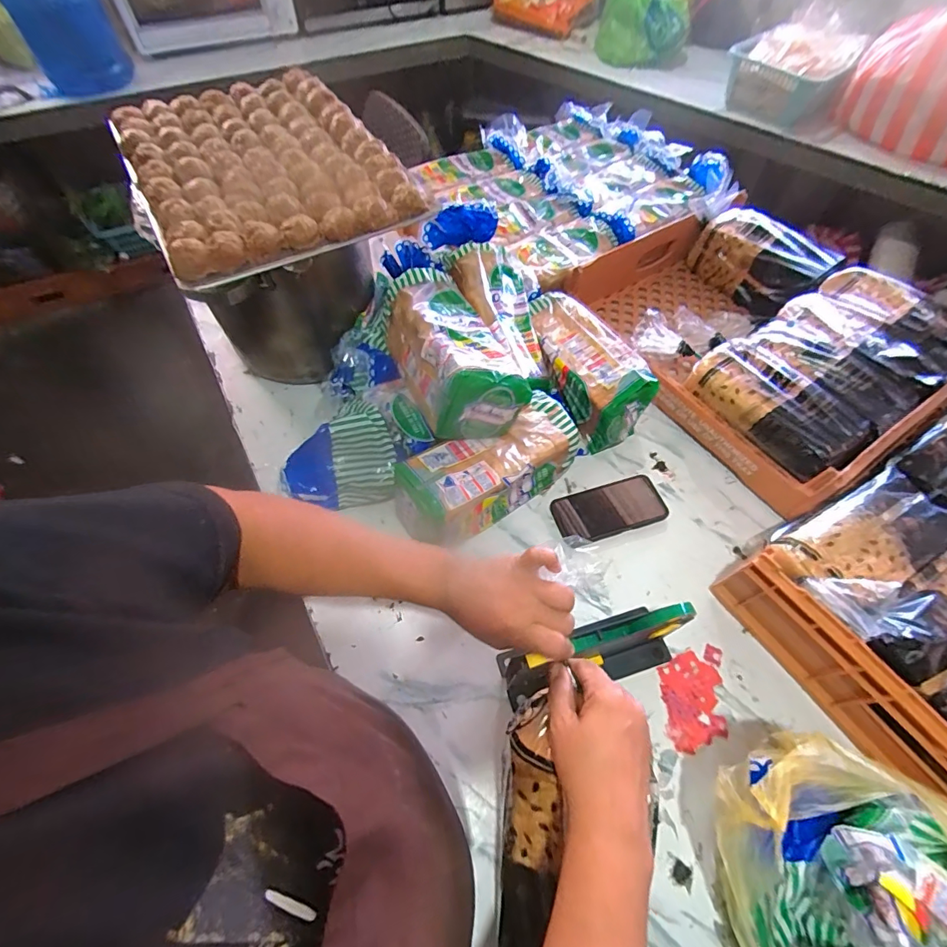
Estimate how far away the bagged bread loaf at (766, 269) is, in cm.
92.1
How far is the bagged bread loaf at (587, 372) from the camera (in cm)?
77.6
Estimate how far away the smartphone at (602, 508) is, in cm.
69.8
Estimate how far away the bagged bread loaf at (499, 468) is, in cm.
66.6
